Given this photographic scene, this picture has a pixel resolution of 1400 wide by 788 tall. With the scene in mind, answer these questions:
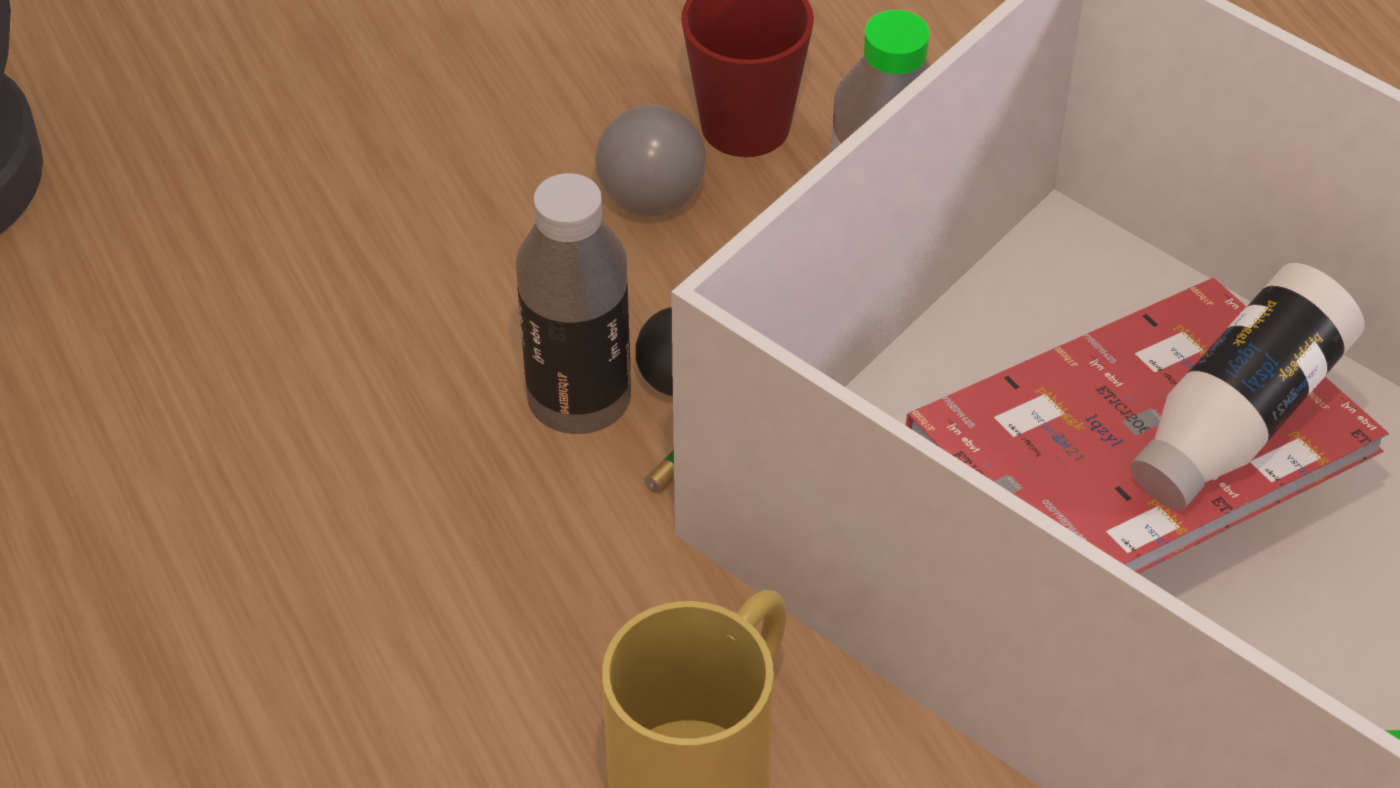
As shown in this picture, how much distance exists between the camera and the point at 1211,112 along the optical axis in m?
1.230

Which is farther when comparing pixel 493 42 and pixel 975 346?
pixel 493 42

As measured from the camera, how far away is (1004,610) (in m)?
1.052

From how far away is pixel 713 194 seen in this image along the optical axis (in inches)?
52.95

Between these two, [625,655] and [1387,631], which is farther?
[1387,631]

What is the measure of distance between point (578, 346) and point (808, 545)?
0.151 metres

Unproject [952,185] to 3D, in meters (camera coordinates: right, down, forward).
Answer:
(0.120, -0.099, 1.234)

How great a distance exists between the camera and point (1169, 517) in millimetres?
1125

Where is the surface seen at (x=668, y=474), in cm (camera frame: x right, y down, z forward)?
(-1.5, 3.8, 121.7)

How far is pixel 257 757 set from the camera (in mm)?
1130

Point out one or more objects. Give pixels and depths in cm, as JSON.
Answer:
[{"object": "cup", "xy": [746, 89], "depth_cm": 131.4}, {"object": "bottle", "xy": [574, 310], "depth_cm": 117.4}]

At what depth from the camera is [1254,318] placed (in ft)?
3.707

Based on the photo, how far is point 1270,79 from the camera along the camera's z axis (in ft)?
3.905

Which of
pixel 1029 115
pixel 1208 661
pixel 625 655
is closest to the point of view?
pixel 1208 661

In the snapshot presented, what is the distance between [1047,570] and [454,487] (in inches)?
12.98

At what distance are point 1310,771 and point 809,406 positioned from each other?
0.802ft

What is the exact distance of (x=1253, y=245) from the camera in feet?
4.156

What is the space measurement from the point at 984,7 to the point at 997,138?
0.209 m
